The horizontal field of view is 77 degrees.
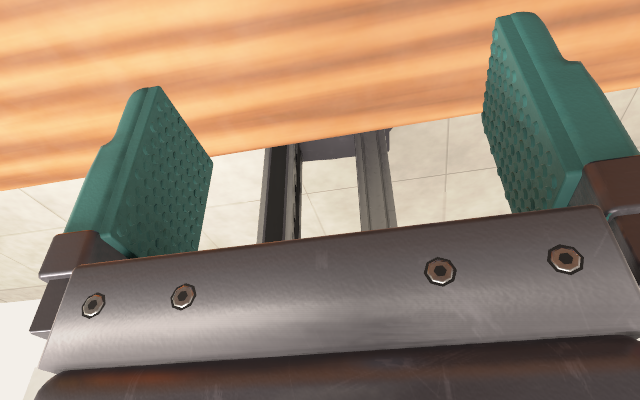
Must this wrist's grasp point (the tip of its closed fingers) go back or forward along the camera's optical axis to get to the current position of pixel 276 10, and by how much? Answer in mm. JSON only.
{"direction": "forward", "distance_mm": 188}

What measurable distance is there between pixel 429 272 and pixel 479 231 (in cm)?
1.1

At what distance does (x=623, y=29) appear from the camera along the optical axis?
33.2cm

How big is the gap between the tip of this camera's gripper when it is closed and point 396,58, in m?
0.252

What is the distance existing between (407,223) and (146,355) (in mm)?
2011

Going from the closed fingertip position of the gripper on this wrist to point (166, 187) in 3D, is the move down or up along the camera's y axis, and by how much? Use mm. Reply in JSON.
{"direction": "down", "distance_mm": 27}

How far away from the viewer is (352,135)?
1.128m

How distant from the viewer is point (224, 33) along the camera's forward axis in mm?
332

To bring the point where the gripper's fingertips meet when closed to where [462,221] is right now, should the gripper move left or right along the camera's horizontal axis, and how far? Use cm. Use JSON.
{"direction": "right", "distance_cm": 2.1}

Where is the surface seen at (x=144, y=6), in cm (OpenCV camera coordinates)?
(-13.5, -14.9, 31.2)

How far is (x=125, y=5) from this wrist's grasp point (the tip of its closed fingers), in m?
0.267

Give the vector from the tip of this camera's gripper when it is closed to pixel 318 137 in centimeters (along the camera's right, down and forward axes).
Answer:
(-0.4, -3.6, 30.7)

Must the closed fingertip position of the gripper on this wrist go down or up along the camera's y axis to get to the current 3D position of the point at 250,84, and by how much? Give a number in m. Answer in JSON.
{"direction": "up", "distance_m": 0.076}

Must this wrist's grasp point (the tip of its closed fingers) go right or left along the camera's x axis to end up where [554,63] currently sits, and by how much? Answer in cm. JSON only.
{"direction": "right", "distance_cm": 4.9}

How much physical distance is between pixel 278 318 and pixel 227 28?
0.315m

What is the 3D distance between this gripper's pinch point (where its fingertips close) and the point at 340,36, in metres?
0.232

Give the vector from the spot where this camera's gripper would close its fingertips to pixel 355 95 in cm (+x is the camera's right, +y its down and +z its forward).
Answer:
(3.1, -6.9, 25.9)

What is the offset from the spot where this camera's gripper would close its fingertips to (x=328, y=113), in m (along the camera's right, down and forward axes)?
(0.006, -0.056, 0.278)

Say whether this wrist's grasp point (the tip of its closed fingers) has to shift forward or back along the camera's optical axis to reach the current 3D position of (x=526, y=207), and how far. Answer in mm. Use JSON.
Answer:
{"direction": "back", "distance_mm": 29}

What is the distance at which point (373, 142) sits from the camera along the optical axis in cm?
104.4
